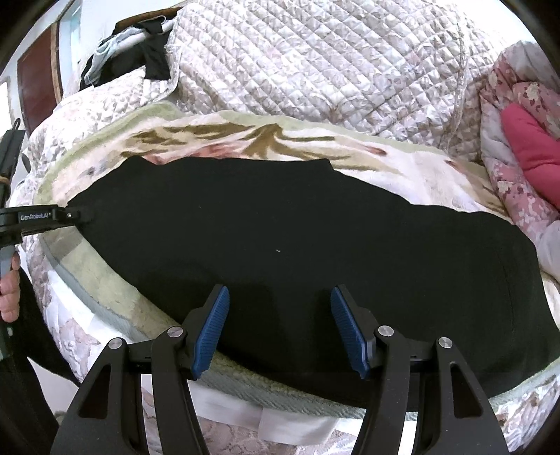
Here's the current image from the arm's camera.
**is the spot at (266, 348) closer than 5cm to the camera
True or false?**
False

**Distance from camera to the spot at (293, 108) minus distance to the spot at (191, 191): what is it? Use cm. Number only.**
23.0

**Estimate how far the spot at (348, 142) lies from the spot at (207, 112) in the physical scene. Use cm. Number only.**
42.5

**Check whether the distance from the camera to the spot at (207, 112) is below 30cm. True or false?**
False

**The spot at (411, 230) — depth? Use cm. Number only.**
16.5

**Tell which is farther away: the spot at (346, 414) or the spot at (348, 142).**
spot at (348, 142)

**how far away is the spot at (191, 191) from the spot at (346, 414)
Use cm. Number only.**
23.7

